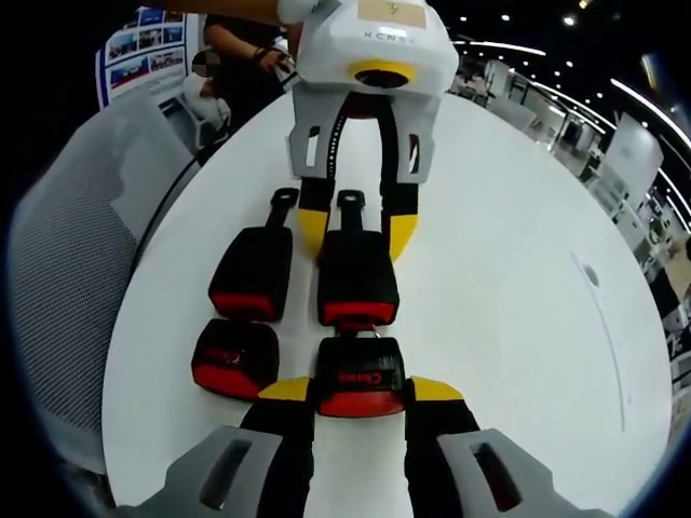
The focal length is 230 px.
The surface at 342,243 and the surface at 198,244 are 0.154 m apart.
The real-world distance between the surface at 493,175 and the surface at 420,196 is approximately 0.218 m.
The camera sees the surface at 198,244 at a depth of 0.196 m.
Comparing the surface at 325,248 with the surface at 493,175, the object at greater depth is the surface at 493,175.
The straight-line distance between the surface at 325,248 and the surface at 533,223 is 0.324 m.
